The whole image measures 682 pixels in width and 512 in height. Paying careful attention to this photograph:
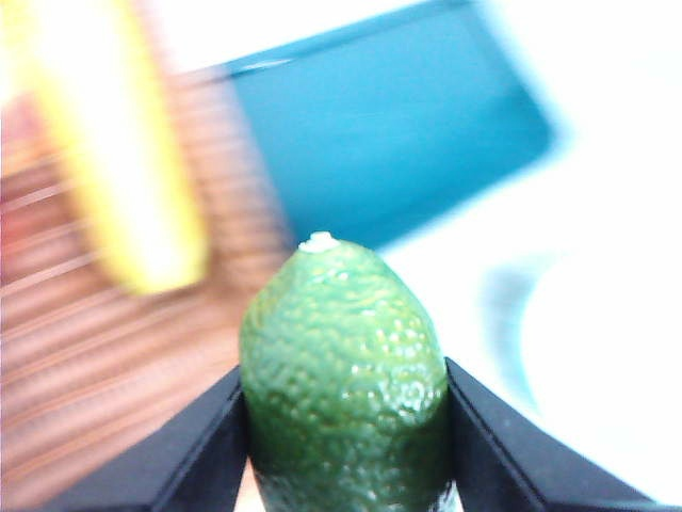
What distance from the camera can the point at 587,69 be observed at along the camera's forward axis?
0.403 metres

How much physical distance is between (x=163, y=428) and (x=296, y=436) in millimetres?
26

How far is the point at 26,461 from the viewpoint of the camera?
0.795 ft

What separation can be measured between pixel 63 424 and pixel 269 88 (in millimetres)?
236

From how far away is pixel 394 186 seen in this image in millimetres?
334

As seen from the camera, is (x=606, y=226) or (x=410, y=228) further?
(x=606, y=226)

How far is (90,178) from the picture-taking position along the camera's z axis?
244 mm

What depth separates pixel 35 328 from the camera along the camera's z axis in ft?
0.848

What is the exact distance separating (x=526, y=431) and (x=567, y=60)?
0.398 metres

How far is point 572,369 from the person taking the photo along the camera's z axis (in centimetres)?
32.9

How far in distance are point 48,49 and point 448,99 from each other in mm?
255

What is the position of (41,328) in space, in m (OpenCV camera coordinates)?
(-0.164, 0.038, 0.259)

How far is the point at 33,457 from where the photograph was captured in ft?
0.799

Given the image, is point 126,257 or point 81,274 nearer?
point 126,257

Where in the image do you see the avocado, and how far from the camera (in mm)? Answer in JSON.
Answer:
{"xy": [343, 376], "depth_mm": 97}

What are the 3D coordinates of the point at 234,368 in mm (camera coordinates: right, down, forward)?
(-27, 27, 115)

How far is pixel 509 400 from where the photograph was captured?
0.313 meters
